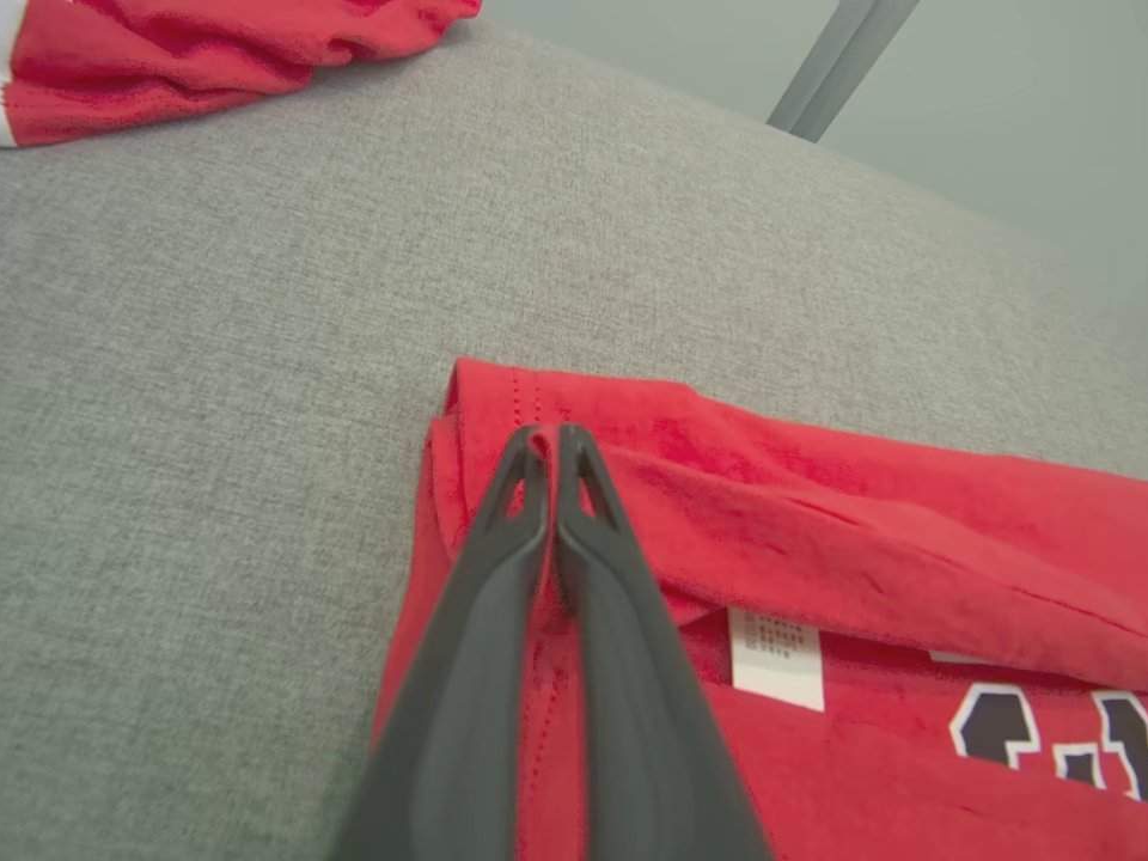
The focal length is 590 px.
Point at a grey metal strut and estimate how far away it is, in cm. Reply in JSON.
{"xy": [840, 66], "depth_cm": 56.8}
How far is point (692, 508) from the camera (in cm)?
13.9
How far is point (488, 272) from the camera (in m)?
0.185
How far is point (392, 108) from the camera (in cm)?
21.9
